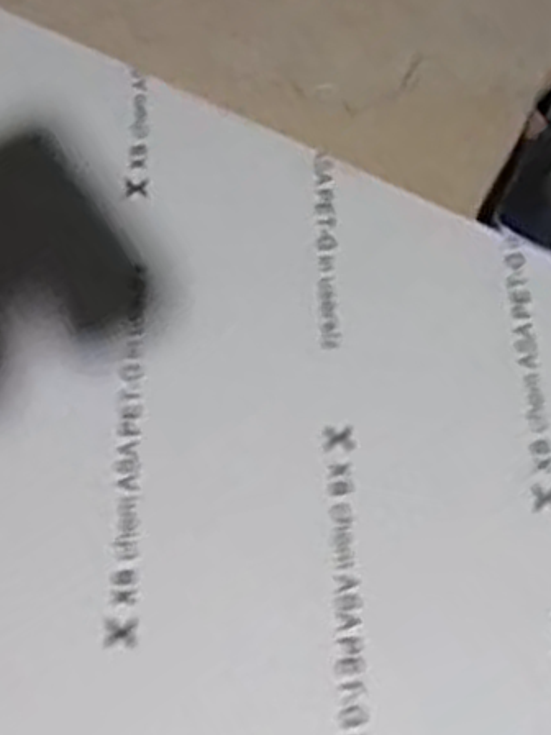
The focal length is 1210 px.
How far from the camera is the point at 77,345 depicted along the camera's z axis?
1.800 feet

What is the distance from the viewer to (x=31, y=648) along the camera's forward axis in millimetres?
494

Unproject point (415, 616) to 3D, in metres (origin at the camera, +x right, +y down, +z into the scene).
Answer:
(0.056, 0.098, 0.502)

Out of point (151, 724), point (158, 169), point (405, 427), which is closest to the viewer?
point (151, 724)

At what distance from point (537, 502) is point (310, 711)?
0.13 metres

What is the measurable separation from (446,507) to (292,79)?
0.24 meters

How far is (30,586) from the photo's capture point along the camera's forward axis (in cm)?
50.3

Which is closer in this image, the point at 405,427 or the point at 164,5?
the point at 405,427

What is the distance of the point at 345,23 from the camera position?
649mm

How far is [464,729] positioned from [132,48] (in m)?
0.36

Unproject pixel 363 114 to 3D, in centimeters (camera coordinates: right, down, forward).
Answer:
(4.6, -13.1, 62.1)

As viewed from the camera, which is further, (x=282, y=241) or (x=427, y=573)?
(x=282, y=241)

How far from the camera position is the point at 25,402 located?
0.54m

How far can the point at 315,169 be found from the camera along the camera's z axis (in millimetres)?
583

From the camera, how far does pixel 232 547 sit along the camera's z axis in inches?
20.15

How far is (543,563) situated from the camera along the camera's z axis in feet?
1.68

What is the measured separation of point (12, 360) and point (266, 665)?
174 mm

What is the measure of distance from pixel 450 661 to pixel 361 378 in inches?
4.85

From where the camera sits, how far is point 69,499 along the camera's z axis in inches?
20.36

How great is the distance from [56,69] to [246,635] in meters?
0.30

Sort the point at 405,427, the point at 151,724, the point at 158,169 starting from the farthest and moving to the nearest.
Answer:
the point at 158,169 → the point at 405,427 → the point at 151,724

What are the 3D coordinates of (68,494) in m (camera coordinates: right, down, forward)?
(-0.088, 0.053, 0.517)

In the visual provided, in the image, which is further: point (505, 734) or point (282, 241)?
point (282, 241)
